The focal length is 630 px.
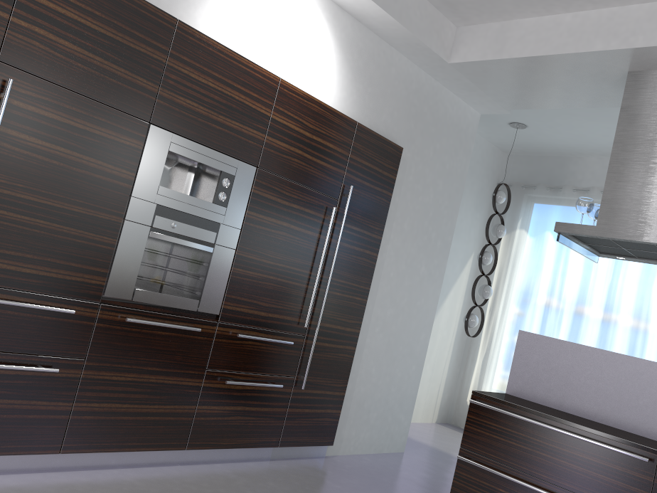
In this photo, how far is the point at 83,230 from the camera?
321cm

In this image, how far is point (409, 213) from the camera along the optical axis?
532cm

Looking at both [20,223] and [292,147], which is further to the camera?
[292,147]

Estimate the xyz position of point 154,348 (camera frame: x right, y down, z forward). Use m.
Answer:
(-0.99, 0.58, 3.61)

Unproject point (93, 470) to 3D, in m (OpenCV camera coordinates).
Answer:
(-1.28, 1.22, 3.44)

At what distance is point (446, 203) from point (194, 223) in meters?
2.74

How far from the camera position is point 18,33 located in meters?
2.86

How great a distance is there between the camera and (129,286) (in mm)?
3438

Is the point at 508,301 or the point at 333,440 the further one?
the point at 508,301

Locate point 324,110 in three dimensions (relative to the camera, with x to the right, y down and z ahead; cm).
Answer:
(-3, -94, 435)

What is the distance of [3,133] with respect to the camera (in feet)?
9.43

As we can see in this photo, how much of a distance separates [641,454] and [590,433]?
27 cm

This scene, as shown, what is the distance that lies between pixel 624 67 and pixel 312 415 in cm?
328

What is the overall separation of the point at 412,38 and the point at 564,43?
41.5 inches

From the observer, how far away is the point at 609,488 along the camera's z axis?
339cm

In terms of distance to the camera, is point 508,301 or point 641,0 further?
point 508,301

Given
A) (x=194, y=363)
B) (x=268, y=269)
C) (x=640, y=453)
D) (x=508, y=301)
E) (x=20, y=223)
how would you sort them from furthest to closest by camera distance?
1. (x=508, y=301)
2. (x=268, y=269)
3. (x=194, y=363)
4. (x=640, y=453)
5. (x=20, y=223)

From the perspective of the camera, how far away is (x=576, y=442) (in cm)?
355

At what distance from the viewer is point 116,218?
131 inches

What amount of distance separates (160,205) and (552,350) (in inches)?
106

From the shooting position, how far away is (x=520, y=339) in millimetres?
4374

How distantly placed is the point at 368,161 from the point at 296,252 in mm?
959

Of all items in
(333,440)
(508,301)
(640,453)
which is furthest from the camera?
(508,301)
